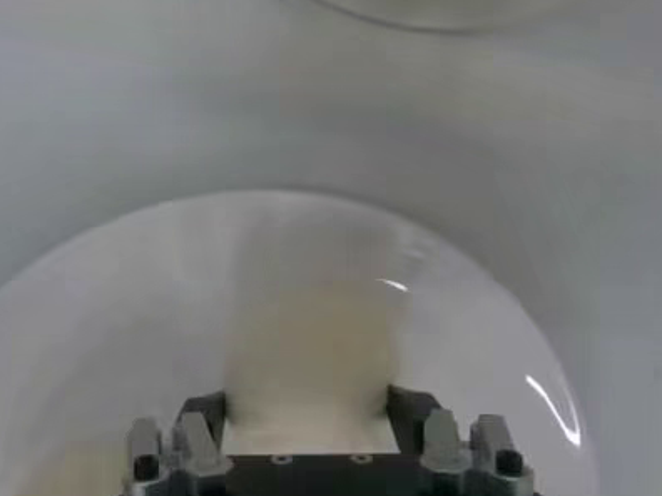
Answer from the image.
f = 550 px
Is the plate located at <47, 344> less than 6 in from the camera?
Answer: No.
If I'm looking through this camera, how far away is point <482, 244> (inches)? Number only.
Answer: 10.8
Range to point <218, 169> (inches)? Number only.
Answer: 9.5
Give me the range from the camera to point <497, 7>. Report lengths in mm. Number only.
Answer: 280
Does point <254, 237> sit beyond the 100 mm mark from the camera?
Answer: Yes.
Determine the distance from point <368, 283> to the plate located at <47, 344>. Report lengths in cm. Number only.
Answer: 13.3
